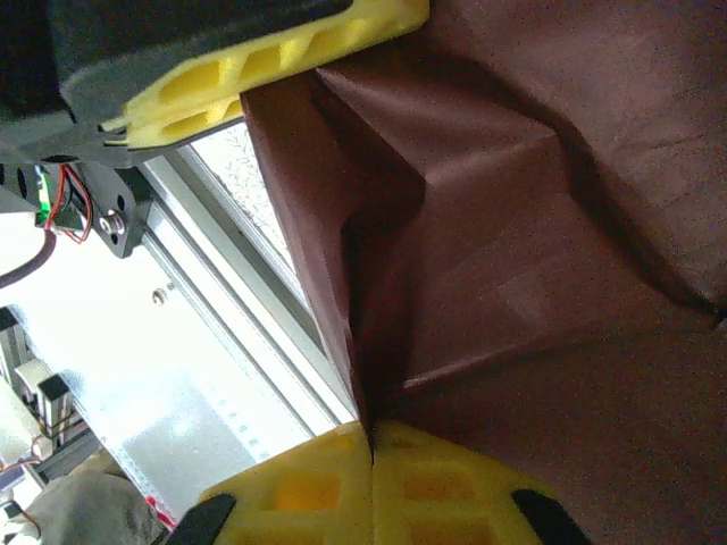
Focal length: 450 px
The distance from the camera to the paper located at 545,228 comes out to 10.7cm.
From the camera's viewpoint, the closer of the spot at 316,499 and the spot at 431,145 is the spot at 316,499.
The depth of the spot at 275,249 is 18.3cm.
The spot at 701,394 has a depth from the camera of 9.8cm.
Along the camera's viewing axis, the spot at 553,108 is 9.8cm out.
